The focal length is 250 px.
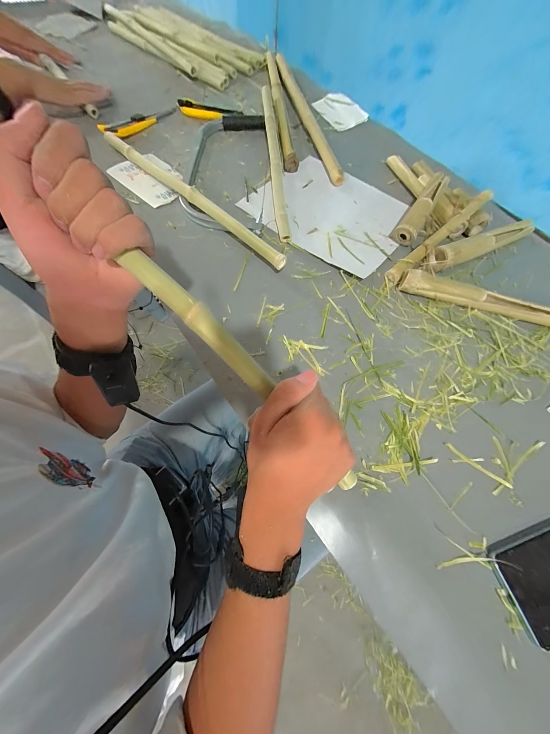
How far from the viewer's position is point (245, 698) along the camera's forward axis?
0.617 ft

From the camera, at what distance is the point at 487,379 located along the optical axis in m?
0.33

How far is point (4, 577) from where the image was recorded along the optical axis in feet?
0.51

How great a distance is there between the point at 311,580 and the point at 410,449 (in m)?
0.95

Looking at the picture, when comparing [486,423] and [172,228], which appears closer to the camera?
[486,423]

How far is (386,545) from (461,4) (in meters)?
1.31

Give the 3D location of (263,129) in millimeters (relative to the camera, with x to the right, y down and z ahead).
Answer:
(-25, -515, 534)

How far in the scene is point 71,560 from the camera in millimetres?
200

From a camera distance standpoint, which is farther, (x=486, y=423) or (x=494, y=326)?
(x=494, y=326)

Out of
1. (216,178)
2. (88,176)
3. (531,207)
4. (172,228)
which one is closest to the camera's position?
(88,176)

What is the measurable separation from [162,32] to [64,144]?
0.88 m

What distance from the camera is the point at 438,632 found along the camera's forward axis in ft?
0.72

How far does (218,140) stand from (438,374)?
0.63 meters

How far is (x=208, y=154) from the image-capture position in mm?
487

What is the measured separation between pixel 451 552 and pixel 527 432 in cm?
18.1

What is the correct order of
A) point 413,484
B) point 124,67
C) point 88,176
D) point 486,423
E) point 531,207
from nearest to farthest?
point 88,176 → point 413,484 → point 486,423 → point 124,67 → point 531,207

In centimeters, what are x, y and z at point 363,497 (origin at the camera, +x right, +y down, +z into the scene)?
(9.4, 13.8, 26.1)

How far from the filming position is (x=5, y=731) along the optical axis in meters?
0.12

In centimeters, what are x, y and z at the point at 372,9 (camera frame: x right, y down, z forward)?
(32.5, -118.9, 81.9)

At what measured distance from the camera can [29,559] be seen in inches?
6.74

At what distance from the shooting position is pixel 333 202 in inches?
18.07

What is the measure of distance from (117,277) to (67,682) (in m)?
0.28

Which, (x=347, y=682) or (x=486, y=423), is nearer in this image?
(x=486, y=423)
